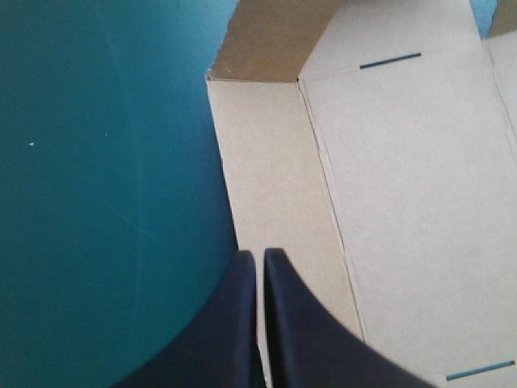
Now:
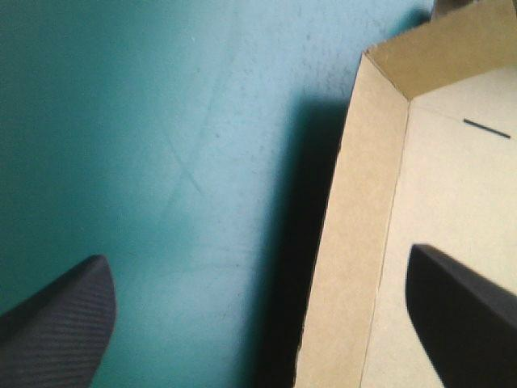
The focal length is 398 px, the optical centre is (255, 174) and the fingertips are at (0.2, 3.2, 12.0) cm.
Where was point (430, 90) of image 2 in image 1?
[303, 64]
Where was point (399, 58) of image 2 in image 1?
[239, 64]
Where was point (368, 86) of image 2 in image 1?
[230, 99]
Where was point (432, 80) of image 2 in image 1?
[291, 59]
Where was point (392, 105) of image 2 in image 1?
[273, 97]
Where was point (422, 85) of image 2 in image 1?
[290, 66]
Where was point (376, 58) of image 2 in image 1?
[222, 76]
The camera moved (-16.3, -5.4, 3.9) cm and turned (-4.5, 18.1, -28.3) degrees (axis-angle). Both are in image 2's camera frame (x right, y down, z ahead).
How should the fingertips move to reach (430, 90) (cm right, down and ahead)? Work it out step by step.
Same point in image 1: (303, 64)
Lens distortion: small
Corrected for the turn = (303, 64) rotated by (4.5, -18.1, 28.3) degrees = (236, 38)
Disparity in x = 236 - 430 = -194 px
Pixels from centre = 236 - 255 = -19 px
Depth = (focal length * move right - pixels from centre * move ahead) / disparity = (398 * (-16.3) - (-19) * 3.9) / (-194) = (-6487.4 - (-74.1)) / (-194) = -6413.3 / (-194) = 33.1 cm
Right of the camera ~ 14.4 cm
Down from the camera ~ -6.9 cm
Offset = (right, down, depth) - fingertips = (14.4, -6.9, 33.1) - (0.2, 3.2, 12.0) = (14.2, -10.1, 21.1) cm
Between the fingers? no
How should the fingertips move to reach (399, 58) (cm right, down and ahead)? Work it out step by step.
Same point in image 1: (239, 64)
Lens distortion: small
Corrected for the turn = (239, 64) rotated by (4.5, -18.1, 28.3) degrees = (178, -1)
Disparity in x = 178 - 399 = -221 px
Pixels from centre = 178 - 255 = -77 px
Depth = (focal length * move right - pixels from centre * move ahead) / disparity = (398 * (-16.3) - (-77) * 3.9) / (-221) = (-6487.4 - (-300.3)) / (-221) = -6187.1 / (-221) = 28.0 cm
Right of the camera ~ 10.0 cm
Down from the camera ~ -8.0 cm
Offset = (right, down, depth) - fingertips = (10.0, -8.0, 28.0) - (0.2, 3.2, 12.0) = (9.8, -11.2, 16.0) cm
Between the fingers? no
